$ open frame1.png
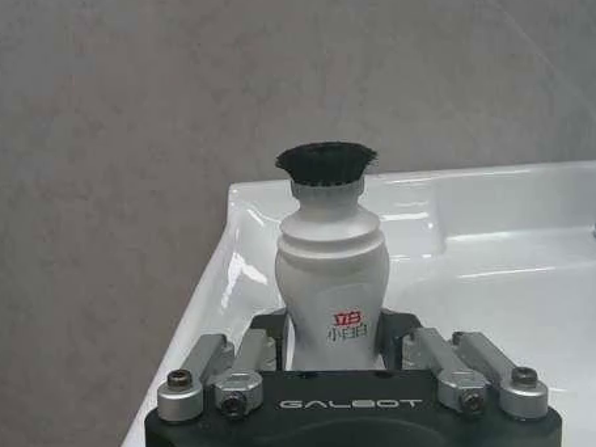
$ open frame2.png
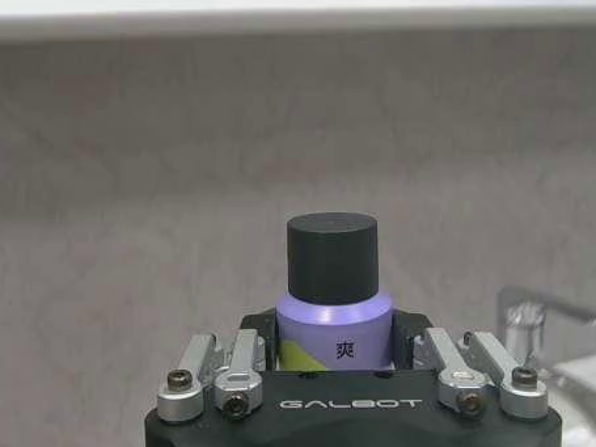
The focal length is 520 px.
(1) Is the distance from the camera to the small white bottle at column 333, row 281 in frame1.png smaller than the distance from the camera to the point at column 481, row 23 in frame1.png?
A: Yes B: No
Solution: A
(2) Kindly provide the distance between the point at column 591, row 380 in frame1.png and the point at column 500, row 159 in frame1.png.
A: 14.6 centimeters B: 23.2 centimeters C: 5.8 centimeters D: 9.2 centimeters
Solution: B
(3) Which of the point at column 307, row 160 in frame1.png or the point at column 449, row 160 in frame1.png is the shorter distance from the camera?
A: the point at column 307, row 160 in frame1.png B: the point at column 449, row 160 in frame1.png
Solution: A
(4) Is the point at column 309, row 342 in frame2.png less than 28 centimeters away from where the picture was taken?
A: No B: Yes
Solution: B
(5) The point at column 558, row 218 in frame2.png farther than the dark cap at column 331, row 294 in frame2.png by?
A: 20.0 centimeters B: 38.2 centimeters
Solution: B
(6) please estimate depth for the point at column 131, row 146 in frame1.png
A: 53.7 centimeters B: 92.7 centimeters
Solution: A
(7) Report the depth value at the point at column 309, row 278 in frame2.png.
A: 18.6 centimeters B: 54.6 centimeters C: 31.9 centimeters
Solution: A
